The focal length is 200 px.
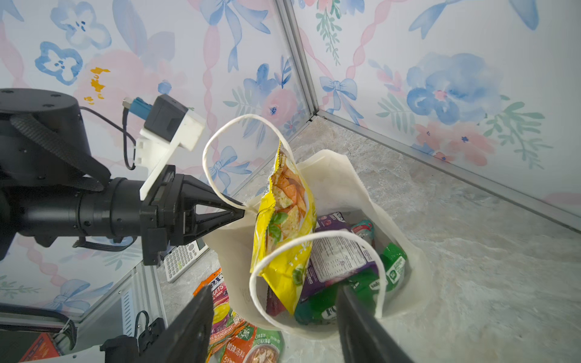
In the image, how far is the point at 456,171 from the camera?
1.477 ft

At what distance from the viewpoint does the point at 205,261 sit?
56.9cm

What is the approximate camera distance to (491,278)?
33.0cm

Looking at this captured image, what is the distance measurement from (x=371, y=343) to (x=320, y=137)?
62.7cm

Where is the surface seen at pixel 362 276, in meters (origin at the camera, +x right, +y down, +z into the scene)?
(0.102, 0.106, 0.245)

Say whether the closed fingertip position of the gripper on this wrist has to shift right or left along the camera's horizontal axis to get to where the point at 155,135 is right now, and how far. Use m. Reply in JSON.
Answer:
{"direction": "left", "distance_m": 0.115}

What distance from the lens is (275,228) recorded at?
0.20 m

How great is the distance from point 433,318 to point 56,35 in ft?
2.54

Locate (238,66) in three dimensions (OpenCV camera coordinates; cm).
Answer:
(-10.7, -29.4, 55.6)

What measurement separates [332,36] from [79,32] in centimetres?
51.4

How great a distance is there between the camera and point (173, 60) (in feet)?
1.52

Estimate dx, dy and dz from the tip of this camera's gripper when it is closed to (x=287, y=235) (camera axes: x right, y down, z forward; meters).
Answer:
(0.008, -0.001, 0.105)

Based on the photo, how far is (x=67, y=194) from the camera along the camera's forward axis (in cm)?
19.1

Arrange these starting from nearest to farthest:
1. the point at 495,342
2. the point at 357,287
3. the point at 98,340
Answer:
the point at 357,287 < the point at 495,342 < the point at 98,340

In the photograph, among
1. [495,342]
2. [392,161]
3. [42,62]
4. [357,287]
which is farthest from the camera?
[392,161]

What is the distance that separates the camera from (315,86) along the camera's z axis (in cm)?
68.7

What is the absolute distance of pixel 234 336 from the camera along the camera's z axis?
428mm

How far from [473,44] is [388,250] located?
1.060 ft

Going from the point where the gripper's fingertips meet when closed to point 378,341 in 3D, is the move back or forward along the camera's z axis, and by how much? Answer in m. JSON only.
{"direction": "back", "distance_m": 0.030}

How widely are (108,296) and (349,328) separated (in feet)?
2.74

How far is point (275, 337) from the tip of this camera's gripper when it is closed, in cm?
38.4

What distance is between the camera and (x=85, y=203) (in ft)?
0.63

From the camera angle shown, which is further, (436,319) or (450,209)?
(450,209)

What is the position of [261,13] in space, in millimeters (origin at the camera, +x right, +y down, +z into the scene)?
(-42, -409, 529)

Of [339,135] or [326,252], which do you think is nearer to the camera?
[326,252]

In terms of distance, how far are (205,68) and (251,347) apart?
59.8cm

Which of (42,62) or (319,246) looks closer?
(319,246)
